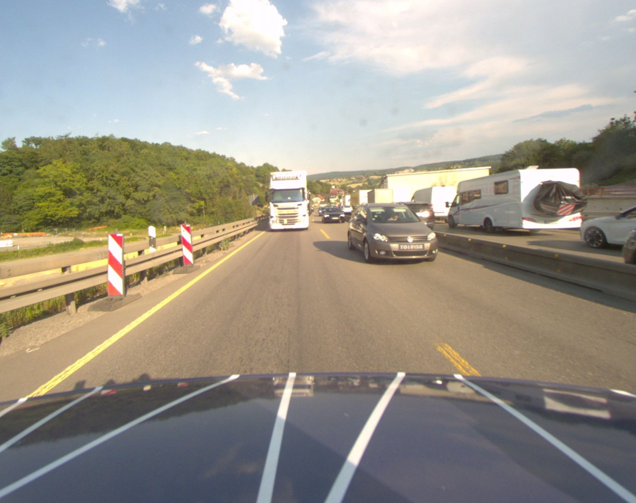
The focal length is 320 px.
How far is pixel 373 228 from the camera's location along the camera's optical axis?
9196 mm

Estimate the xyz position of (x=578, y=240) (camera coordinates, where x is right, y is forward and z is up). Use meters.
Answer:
(9.73, 12.98, 0.47)

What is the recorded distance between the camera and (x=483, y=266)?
28.4ft

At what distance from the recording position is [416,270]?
8236 mm

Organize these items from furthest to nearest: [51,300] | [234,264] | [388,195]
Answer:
1. [388,195]
2. [234,264]
3. [51,300]

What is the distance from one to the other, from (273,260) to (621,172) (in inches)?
3889

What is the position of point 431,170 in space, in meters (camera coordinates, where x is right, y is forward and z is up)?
(27.65, 80.32, 20.12)

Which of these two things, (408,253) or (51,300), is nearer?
(51,300)

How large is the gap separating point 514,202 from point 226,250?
1181cm

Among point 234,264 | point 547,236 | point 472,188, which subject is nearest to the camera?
point 234,264

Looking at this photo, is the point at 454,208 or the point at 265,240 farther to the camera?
the point at 454,208

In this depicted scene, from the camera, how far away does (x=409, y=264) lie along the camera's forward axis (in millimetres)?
9067

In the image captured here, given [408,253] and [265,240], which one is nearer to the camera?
[408,253]

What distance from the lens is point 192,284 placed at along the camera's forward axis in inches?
284

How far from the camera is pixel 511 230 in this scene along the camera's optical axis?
51.2ft

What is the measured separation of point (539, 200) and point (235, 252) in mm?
11704

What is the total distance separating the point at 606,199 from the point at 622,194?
9.49ft

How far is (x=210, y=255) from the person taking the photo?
12.0 metres

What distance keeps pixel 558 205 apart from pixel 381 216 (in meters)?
6.86

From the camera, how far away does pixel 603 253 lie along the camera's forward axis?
1013 cm

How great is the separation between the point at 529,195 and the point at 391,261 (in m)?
7.61

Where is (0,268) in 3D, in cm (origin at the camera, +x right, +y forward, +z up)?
(-5549, 5262, -304)

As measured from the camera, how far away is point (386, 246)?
8.64 metres
